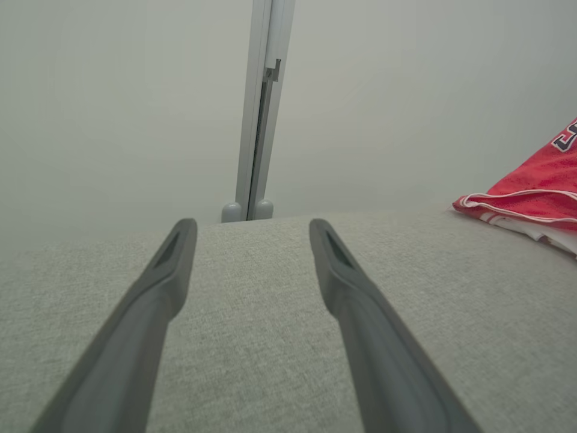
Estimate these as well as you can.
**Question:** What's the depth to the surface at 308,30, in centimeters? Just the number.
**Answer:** 47.7

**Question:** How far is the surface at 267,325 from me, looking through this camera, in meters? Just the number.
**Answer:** 0.164

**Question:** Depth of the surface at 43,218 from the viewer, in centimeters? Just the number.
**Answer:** 43.1

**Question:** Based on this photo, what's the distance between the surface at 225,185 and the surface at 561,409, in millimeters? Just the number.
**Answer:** 495

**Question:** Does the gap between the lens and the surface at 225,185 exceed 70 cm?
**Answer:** no

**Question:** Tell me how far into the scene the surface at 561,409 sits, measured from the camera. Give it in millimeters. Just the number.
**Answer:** 144

